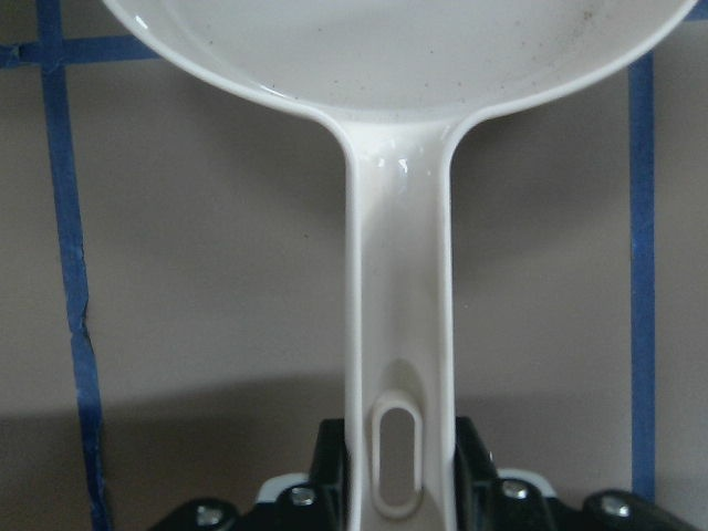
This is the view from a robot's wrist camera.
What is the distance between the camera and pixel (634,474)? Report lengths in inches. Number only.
8.8

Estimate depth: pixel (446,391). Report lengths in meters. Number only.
0.147

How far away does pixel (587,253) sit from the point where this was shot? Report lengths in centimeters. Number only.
21.5

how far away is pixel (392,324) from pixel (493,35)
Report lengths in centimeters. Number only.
12.5

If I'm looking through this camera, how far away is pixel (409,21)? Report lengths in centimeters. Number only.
20.0

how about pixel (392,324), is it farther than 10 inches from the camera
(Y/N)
N.

